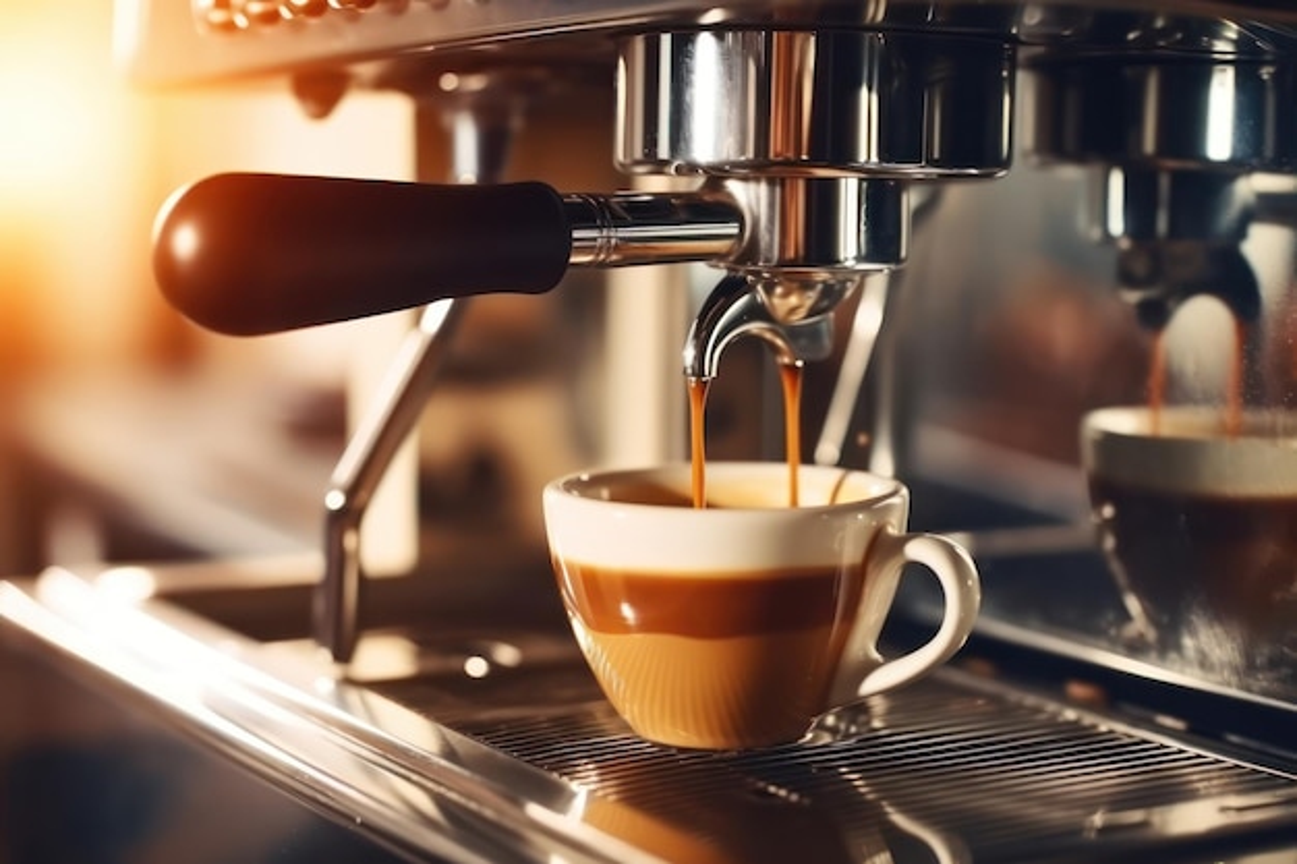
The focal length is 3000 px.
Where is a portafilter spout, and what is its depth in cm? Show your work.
Position in the image: (748, 320)
Edge pixels: (690, 328), (831, 332)
Size in pixels = √((831 − 690)² + (332 − 328)²) = 141 px
Actual size ≈ 2.9 cm
Distance from the camera = focal length × actual size ÷ size in pixels = 3000 × 2.9 ÷ 141 = 61.7 cm
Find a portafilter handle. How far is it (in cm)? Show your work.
Position in the image: (402, 245)
Edge pixels: (154, 257), (738, 224)
Size in pixels = √((738 − 154)² + (257 − 224)²) = 585 px
Actual size ≈ 10.7 cm
Distance from the camera = focal length × actual size ÷ size in pixels = 3000 × 10.7 ÷ 585 = 54.9 cm
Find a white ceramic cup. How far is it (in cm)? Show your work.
Position in the image: (742, 595)
Edge pixels: (560, 587), (978, 603)
Size in pixels = √((978 − 560)² + (603 − 587)²) = 418 px
Actual size ≈ 8.4 cm
Distance from the camera = focal length × actual size ÷ size in pixels = 3000 × 8.4 ÷ 418 = 60.3 cm
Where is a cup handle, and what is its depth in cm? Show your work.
Position in the image: (952, 620)
Edge pixels: (891, 688), (947, 539)
Size in pixels = √((947 − 891)² + (688 − 539)²) = 159 px
Actual size ≈ 3.2 cm
Distance from the camera = focal length × actual size ÷ size in pixels = 3000 × 3.2 ÷ 159 = 60.4 cm
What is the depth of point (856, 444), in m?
0.757
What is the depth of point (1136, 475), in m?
0.660
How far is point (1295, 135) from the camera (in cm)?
62.3
